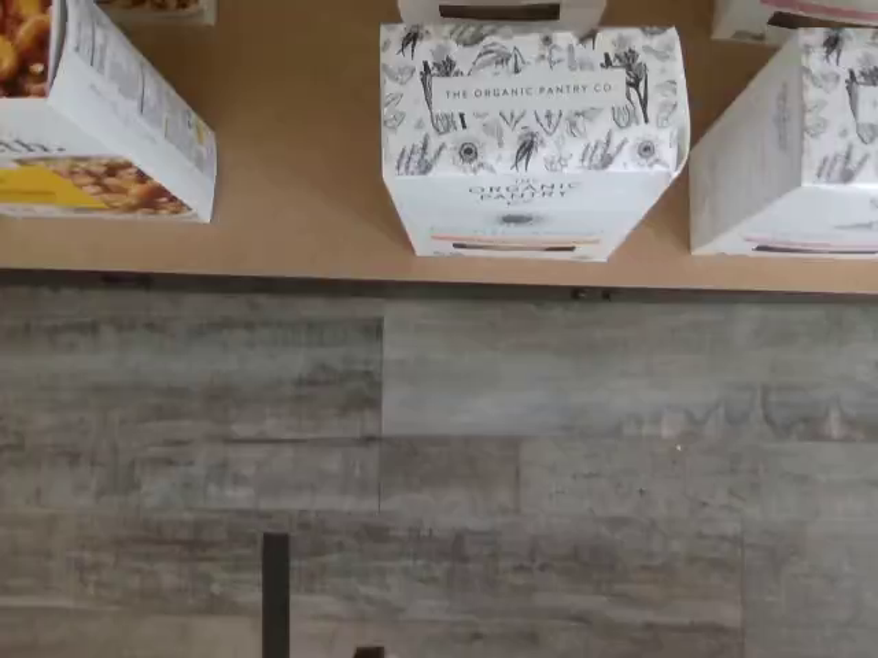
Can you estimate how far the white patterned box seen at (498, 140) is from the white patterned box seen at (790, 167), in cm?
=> 12.2
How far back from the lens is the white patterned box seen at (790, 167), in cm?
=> 34.4
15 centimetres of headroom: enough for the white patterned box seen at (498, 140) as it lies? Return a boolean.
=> False
